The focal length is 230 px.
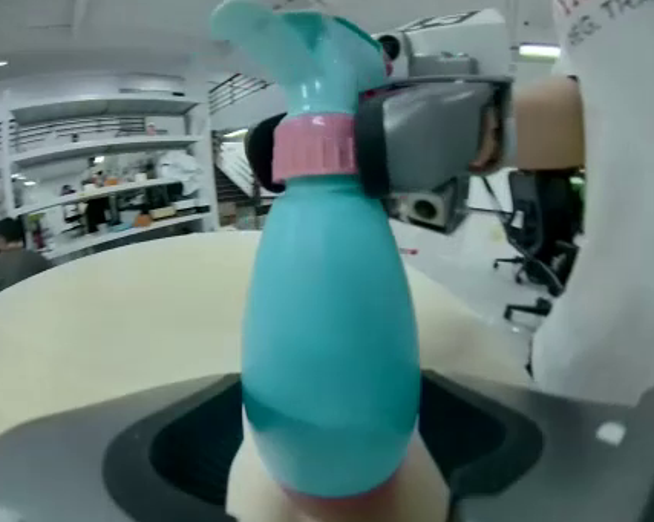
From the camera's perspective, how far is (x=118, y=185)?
161.1 centimetres

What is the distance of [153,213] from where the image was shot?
2.007 m

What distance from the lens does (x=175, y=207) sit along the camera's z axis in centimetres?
217.1

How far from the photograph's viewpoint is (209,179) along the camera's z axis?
2.600m

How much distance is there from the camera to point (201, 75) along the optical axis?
7.184ft

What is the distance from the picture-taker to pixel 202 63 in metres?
2.169
